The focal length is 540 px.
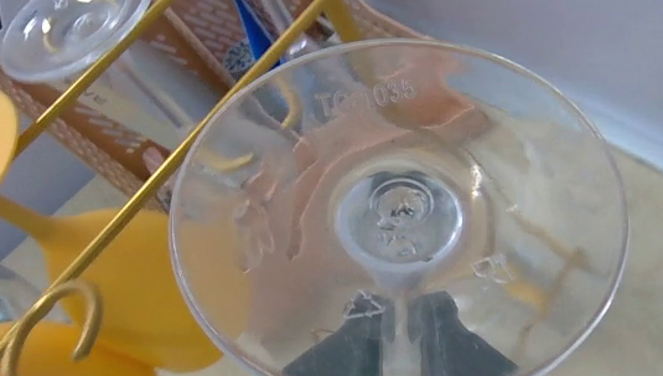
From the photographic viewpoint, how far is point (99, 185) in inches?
31.60

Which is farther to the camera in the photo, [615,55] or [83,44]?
[615,55]

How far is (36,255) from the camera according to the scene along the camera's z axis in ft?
2.555

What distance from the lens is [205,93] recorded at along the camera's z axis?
2.070 ft

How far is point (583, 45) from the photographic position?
0.451 m

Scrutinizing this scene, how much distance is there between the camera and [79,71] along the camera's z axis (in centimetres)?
23.3

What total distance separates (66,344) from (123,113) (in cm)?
22.0

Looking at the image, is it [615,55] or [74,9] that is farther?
[615,55]

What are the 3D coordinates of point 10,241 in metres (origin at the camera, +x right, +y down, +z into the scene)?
(-0.454, 0.079, 0.832)

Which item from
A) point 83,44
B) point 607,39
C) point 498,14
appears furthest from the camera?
point 498,14

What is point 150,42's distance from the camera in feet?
2.154

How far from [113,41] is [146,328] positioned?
5.17 inches

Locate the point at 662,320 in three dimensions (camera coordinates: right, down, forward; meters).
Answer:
(0.251, 0.100, 0.371)

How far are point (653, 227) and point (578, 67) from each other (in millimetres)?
163

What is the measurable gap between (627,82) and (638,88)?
0.037 feet

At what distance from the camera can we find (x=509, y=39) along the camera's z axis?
53.3cm

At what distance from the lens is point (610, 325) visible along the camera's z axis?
387 millimetres
